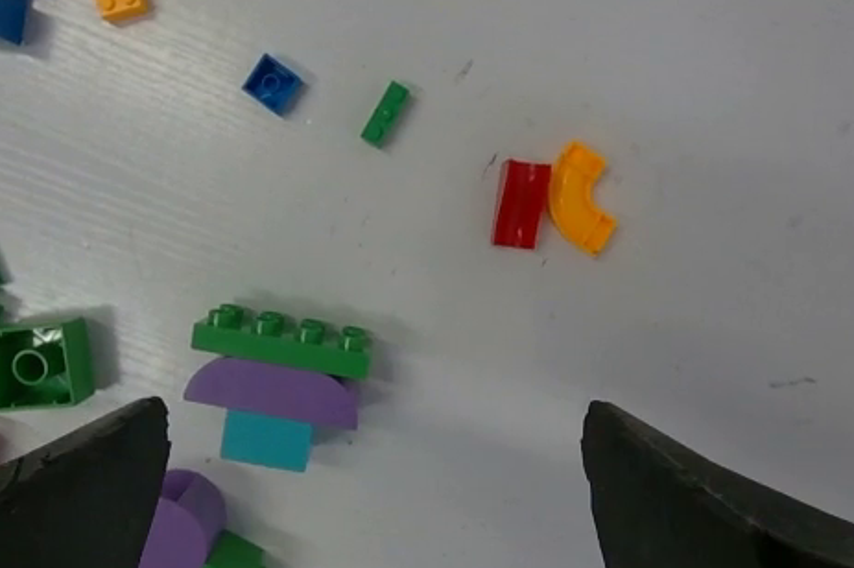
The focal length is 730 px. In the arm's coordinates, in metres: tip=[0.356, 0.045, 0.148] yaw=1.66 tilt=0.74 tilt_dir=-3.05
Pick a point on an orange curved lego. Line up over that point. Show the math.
Orange curved lego: pixel (578, 218)
Spot straight below the gripper: (390, 326)
Offset right in the image ≈ 0.071 m
Offset up in the image ≈ 0.043 m
Image right, in the arm's axes = (cos(yaw), sin(yaw)) = (cos(1.66), sin(1.66)) = (-0.089, 0.996)
Image up, in the arm's axes = (-sin(yaw), cos(yaw)) = (-0.996, -0.089)
Move = offset right · image right + offset up · image up = 0.071 · (-0.089, 0.996) + 0.043 · (-0.996, -0.089) = (-0.049, 0.067) m
Target = tip + move = (0.356, 0.045) + (-0.049, 0.067) = (0.307, 0.112) m
Length of the move = √((-0.049)² + 0.067²) = 0.083 m
Lined up already (within 0.02 m)? 0.083 ≥ 0.02, so no
